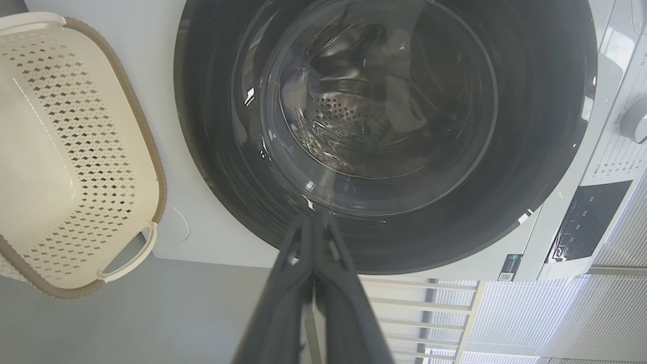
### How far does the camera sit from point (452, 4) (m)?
Approximately 0.304 m.

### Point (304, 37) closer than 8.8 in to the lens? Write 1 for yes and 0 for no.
0

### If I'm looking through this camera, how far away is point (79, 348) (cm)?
Approximately 46.5 cm.

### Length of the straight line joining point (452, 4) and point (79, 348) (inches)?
Approximately 26.4 in.

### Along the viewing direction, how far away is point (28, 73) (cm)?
Approximately 36.7 cm.

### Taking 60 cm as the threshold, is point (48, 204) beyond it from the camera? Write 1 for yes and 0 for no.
0

